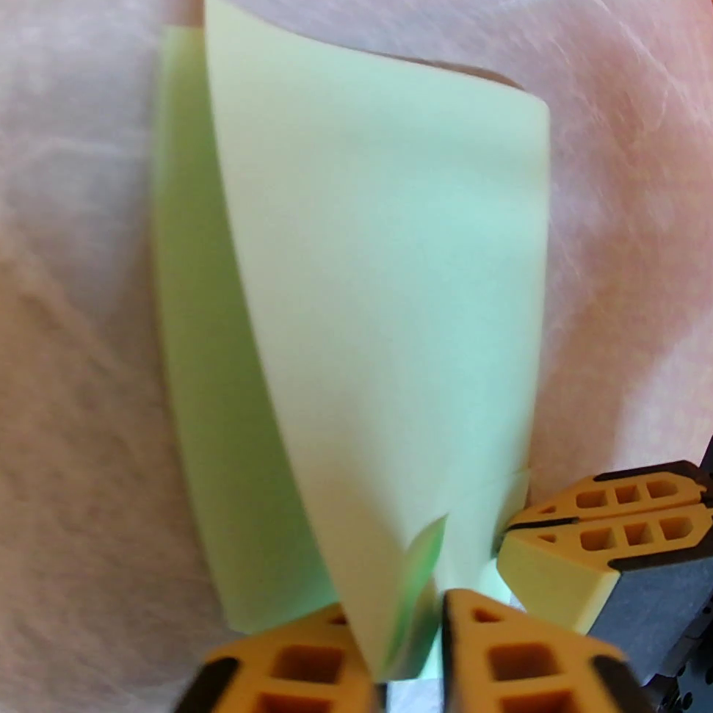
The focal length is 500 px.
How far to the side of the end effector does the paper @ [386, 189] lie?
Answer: 0.4 centimeters to the right.
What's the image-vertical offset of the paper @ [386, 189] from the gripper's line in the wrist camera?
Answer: 6.9 centimeters up.
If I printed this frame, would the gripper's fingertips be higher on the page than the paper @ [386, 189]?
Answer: No.
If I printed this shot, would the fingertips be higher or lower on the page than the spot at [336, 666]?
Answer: Higher.
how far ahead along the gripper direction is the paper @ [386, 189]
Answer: 3.2 centimeters.
